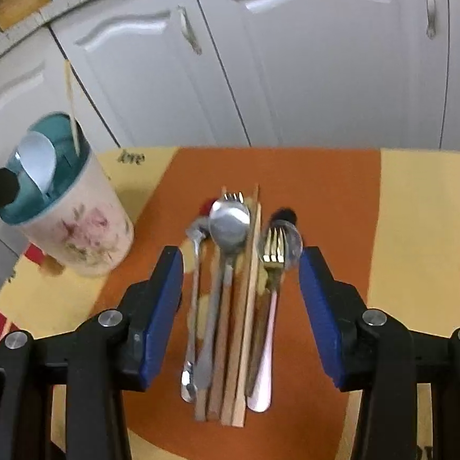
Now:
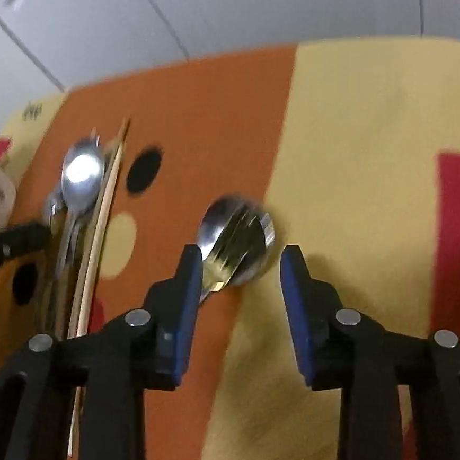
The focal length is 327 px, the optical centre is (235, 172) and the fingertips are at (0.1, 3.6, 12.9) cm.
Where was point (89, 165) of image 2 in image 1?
[239, 216]
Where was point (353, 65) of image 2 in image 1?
[416, 168]
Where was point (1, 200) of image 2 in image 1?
[127, 231]
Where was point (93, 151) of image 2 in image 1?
[241, 206]
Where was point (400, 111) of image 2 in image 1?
[443, 196]
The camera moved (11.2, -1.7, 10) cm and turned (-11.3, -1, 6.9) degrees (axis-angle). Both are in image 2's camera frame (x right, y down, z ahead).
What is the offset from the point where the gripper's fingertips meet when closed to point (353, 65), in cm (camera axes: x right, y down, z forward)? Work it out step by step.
In image 1: (416, 168)
Lens distortion: too large to triangulate
Depth by eye ≈ 18.6 cm
Right of the camera ≈ 7.3 cm
Down from the camera ≈ -6.6 cm
Offset = (right, down, depth) - fingertips = (7.3, -6.6, 18.6) - (0.1, 3.6, 12.9) = (7.2, -10.2, 5.7) cm
Between the fingers? no
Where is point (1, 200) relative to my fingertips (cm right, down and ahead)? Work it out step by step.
In image 1: (127, 231)
Lens distortion: too large to triangulate
Depth by eye ≈ 24.9 cm
Right of the camera ≈ -22.0 cm
Down from the camera ≈ 2.6 cm
Offset = (right, down, depth) - fingertips = (-22.0, 2.6, 24.9) - (0.1, 3.6, 12.9) = (-22.1, -1.0, 12.0) cm
Between the fingers? no
